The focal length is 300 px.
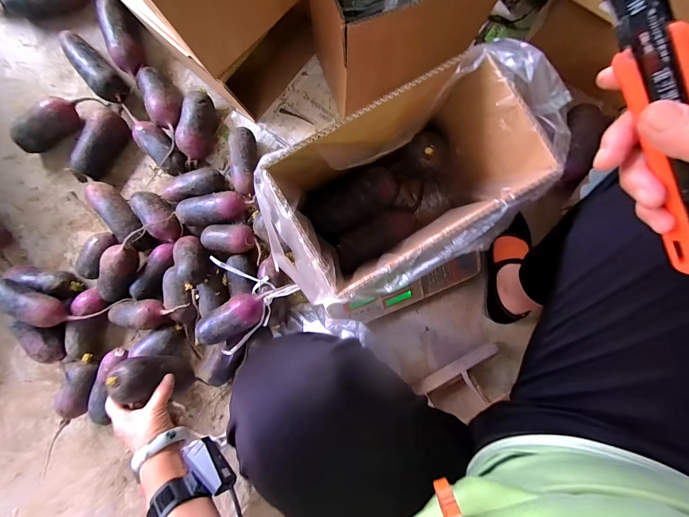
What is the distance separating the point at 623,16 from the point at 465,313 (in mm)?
559

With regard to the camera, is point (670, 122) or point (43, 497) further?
point (43, 497)

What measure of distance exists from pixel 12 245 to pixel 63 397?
0.336 m

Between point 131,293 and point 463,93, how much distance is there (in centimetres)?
65.1

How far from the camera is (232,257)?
582 mm

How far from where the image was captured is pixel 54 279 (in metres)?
0.577

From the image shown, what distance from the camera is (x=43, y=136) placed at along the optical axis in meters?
0.578

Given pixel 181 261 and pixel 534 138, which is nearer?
pixel 534 138

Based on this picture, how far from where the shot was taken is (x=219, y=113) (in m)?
0.621

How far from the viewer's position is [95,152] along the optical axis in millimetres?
584

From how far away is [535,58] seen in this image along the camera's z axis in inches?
10.62

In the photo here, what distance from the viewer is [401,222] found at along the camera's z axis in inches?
15.82

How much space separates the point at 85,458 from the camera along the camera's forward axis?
0.630 metres

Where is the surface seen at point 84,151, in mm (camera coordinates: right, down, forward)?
(-501, -206, 570)

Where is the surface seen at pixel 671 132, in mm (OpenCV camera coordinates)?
(163, -63, 147)

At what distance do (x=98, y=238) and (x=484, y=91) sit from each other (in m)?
0.691

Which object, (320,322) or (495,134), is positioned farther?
(320,322)

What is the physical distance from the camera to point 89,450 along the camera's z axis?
62.5cm

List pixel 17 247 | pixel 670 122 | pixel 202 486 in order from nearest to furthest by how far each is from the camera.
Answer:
pixel 670 122
pixel 202 486
pixel 17 247

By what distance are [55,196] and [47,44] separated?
0.315 m

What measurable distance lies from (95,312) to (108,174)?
0.285 m

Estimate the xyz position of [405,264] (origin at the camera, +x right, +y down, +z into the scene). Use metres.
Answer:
(0.057, 0.006, 0.279)

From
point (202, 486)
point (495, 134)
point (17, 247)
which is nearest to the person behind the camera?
point (495, 134)
